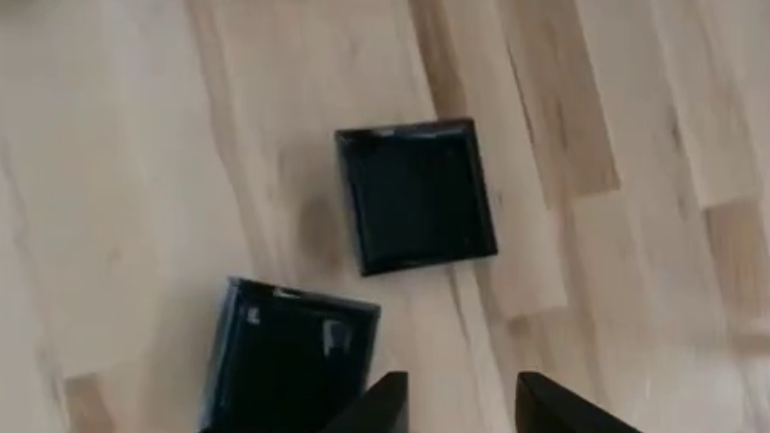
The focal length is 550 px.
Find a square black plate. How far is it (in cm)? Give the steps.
Pixel: (410, 164)
Endpoints: (404, 127), (429, 263)
Apparent span = √((429 − 404)² + (263 − 127)²) = 138 px
Actual span ≈ 6.2 cm
Depth = focal length × actual span ÷ apparent span = 550 × 6.2 ÷ 138 = 24.7 cm
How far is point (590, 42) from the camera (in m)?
0.284
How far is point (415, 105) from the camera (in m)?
0.259
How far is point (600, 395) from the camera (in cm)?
27.5
